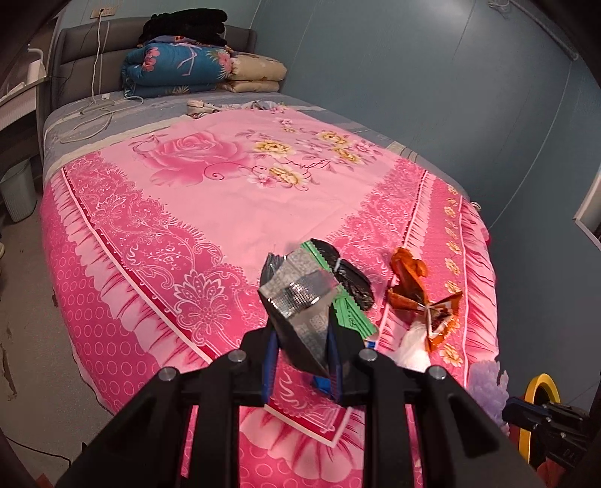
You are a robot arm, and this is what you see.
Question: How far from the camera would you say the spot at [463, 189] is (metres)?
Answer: about 1.297 metres

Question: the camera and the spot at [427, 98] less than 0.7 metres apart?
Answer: no

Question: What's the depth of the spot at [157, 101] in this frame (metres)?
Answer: about 0.826 metres

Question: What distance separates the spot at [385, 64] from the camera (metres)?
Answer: about 1.184 metres

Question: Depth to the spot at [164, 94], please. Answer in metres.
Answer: about 0.902 metres

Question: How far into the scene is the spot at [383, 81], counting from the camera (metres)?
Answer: about 1.275 metres

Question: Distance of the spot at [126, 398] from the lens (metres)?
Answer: about 0.143 metres

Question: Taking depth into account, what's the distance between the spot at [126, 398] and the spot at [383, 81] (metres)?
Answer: about 1.985 metres

